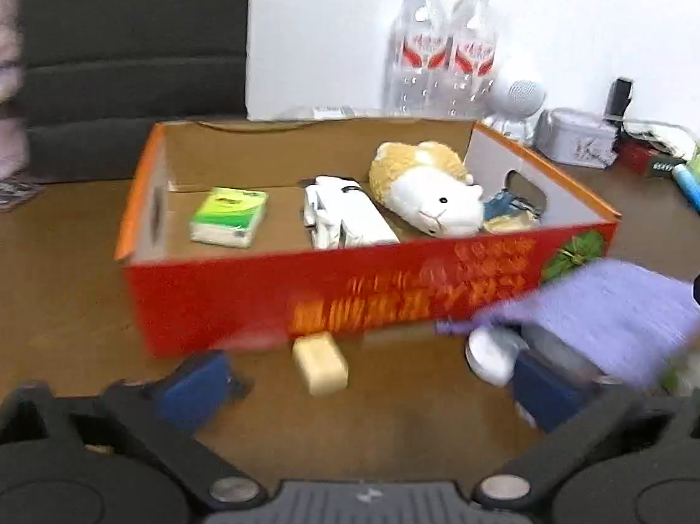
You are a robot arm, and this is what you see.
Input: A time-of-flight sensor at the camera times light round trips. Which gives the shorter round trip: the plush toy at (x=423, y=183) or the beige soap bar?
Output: the beige soap bar
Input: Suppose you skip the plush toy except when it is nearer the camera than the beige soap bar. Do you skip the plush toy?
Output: yes
